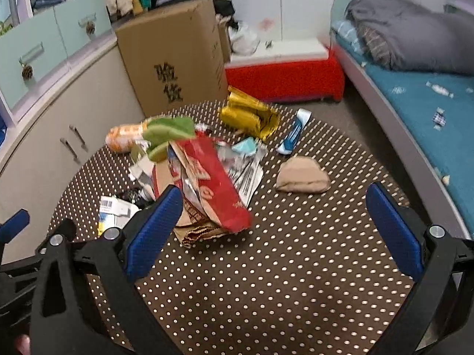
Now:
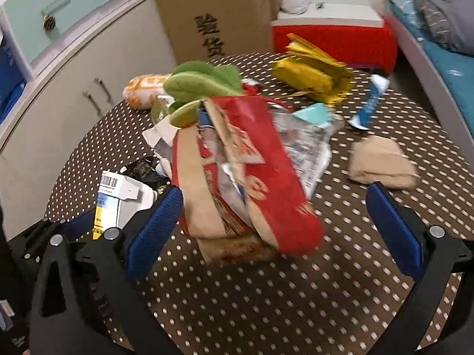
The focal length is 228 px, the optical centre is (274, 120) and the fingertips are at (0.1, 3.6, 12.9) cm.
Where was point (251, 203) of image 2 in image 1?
[203, 200]
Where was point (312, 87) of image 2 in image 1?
[247, 127]
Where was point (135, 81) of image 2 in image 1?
[114, 130]
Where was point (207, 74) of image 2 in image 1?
[171, 125]
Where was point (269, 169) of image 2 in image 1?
[214, 182]
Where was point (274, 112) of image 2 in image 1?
[217, 148]
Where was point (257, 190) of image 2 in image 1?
[207, 194]
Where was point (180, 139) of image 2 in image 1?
[157, 169]
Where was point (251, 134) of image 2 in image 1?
[202, 162]
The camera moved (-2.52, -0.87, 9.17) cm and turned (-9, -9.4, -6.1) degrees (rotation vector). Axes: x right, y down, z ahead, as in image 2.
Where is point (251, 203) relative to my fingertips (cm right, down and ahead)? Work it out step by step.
In image 1: (203, 200)
Lens distortion: too large to triangulate
Depth by eye ≈ 11.3 cm
Right of the camera ≈ -1.2 cm
Down from the camera ≈ 4.3 cm
From the fingertips = (right, down, depth) - fingertips = (-1.2, 4.3, 11.3) - (0.1, 3.6, 12.9) = (-1.3, 0.7, -1.6) cm
Between the fingers? yes
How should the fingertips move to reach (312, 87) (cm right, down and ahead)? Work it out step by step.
In image 1: (247, 127)
Lens distortion: small
Without the rotation = (247, 127) rotated by (9, 9.4, 6.1) degrees = (286, 90)
Parallax in x = 286 - 312 = -26 px
Pixels from centre = 286 - 274 = 12 px
Depth = (focal length × move right - pixels from centre × move ahead) / parallax = (228 × (-2.52) - 12 × 9.17) / (-26) = (-574.56 - 110.04) / (-26) = -684.6 / (-26) = 26.3 cm
Right of the camera = (x - centre x) × depth / focal length = (312 - 274) × 26.3 / 228 = 4.4 cm
Down from the camera = (y - centre y) × depth / focal length = (87 - 120) × 26.3 / 228 = -3.8 cm
From the fingertips = (right, down, depth) - fingertips = (4.4, -3.8, 26.3) - (0.1, 3.6, 12.9) = (4.3, -7.4, 13.4) cm
Between the fingers? no
